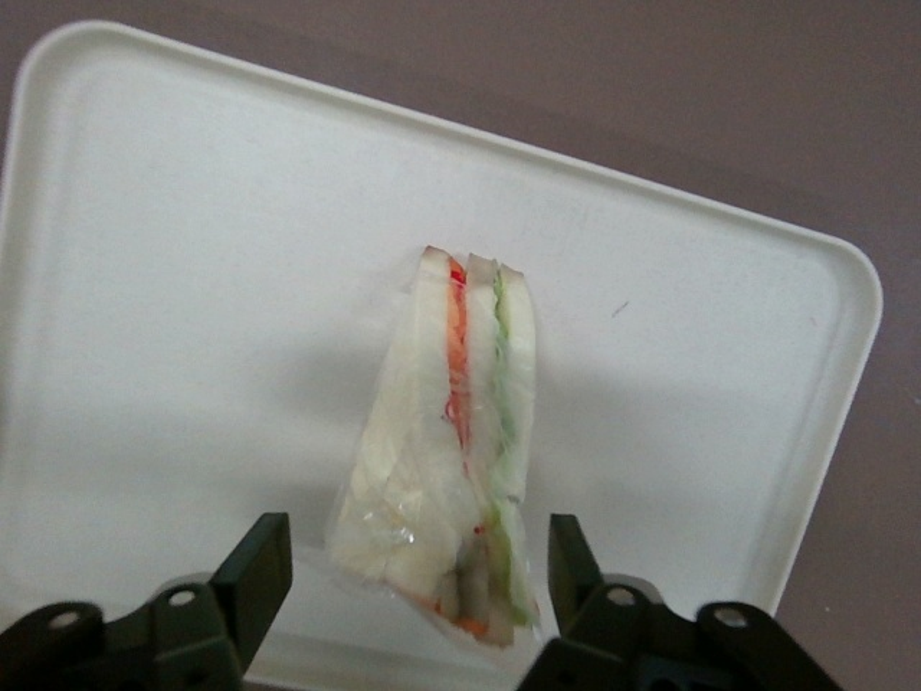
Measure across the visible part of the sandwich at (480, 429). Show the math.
Physical span ≈ 13.5 cm
Edges: (422, 607), (527, 287)
Span in the image = √((527 − 422)² + (607 − 287)²) = 337 px
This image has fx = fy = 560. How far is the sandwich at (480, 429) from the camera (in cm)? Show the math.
Depth = focal length × physical span ÷ span in the image = 560 × 13.5 ÷ 337 = 22.4 cm
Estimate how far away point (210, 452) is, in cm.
25.0
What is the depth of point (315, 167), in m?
0.236
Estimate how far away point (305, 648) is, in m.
0.268
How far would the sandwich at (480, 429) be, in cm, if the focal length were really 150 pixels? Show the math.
Depth = focal length × physical span ÷ span in the image = 150 × 13.5 ÷ 337 = 6.0 cm
